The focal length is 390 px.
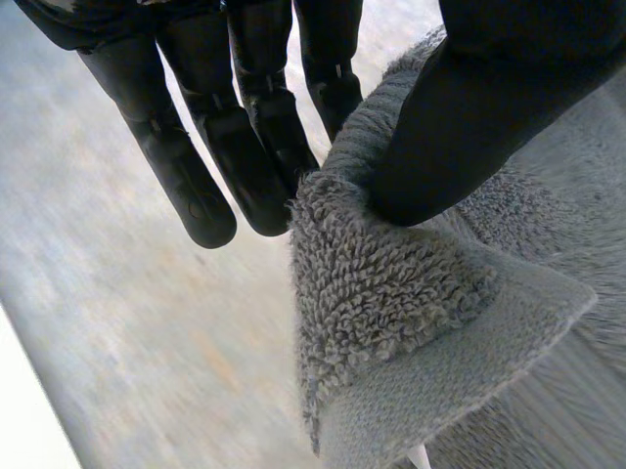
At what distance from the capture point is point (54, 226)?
2.272 ft

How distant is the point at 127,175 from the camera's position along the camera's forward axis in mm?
708

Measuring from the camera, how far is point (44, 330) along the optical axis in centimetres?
61.4

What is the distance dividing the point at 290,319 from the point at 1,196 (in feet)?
2.078

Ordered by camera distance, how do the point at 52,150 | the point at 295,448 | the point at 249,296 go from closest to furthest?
the point at 295,448, the point at 249,296, the point at 52,150

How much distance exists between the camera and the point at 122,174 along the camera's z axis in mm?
712

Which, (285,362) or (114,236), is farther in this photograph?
(114,236)

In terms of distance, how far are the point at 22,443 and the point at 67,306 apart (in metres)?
0.206

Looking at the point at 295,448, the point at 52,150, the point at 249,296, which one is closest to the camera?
the point at 295,448

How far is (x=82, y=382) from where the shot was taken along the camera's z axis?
0.570 metres

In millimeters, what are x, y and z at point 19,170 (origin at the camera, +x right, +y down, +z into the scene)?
(-589, -135, 759)

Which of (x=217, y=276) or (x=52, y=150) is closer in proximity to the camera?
(x=217, y=276)

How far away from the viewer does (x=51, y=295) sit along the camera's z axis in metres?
0.638

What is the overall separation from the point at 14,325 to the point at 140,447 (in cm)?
31.3

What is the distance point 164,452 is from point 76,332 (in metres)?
0.242

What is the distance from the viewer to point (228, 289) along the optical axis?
1.926 feet

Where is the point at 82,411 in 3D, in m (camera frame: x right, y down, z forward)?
(-0.336, 0.254, 0.553)

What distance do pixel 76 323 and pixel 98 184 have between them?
0.855 feet

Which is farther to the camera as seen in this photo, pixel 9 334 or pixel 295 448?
pixel 9 334

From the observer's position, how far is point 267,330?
55.2cm

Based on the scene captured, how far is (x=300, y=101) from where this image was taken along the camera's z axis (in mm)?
708

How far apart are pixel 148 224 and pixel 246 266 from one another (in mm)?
204

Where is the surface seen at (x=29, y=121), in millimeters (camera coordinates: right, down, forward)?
(-603, -247, 807)
